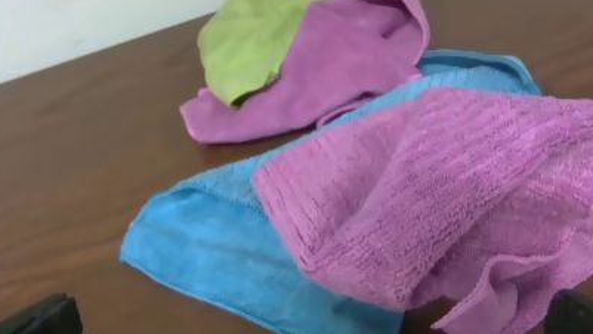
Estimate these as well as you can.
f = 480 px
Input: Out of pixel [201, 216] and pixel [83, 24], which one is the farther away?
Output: pixel [83, 24]
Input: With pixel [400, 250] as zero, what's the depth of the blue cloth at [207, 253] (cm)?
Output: 9.7 centimetres
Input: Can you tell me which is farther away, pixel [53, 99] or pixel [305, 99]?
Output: pixel [53, 99]
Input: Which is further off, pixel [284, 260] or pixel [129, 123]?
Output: pixel [129, 123]
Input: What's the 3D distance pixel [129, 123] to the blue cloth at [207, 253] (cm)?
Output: 19.7 centimetres
